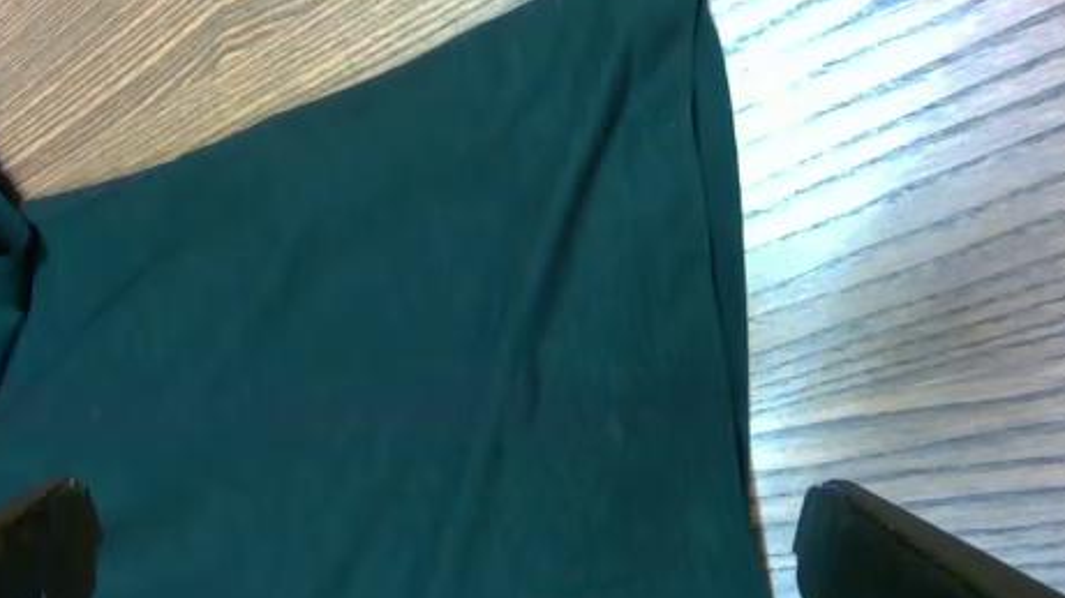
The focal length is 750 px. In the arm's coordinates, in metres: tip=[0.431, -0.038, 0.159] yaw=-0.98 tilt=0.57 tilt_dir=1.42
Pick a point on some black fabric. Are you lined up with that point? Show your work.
Black fabric: at (363, 338)
Where the gripper would land: (668, 327)
Gap right in the image ≈ -0.118 m
Gap up in the image ≈ -0.013 m
Image right, in the arm's axes = (cos(yaw), sin(yaw)) = (cos(-0.98), sin(-0.98)) = (0.557, -0.830)
Image up, in the arm's axes = (-sin(yaw), cos(yaw)) = (0.830, 0.557)
Move = gap right × image right + gap up × image up = -0.118 × (0.557, -0.830) + (-0.013) × (0.830, 0.557) = (-0.077, 0.091) m
Goal = tip + move = (0.431, -0.038) + (-0.077, 0.091) = (0.354, 0.053) m
Length of the move = √((-0.077)² + 0.091²) = 0.119 m
Lined up (within 0.02 m)? 0.119 ≥ 0.02, so no
